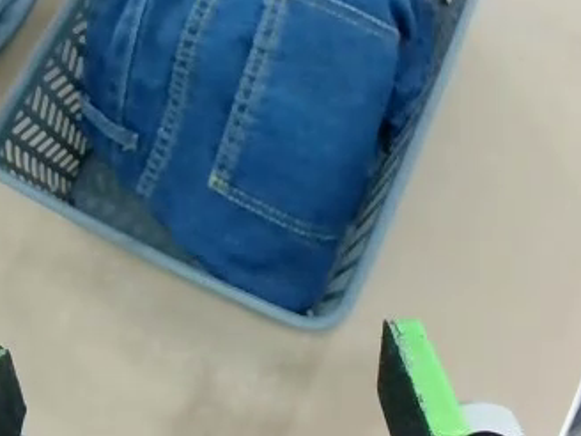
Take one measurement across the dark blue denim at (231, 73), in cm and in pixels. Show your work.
Real size ≈ 19.4 cm
Edge pixels: (94, 6), (381, 148)
Size in the image = sqrt((381 - 94)^2 + (148 - 6)^2) = 320 px
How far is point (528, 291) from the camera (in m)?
0.43
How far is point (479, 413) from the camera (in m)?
0.10
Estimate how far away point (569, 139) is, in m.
0.45
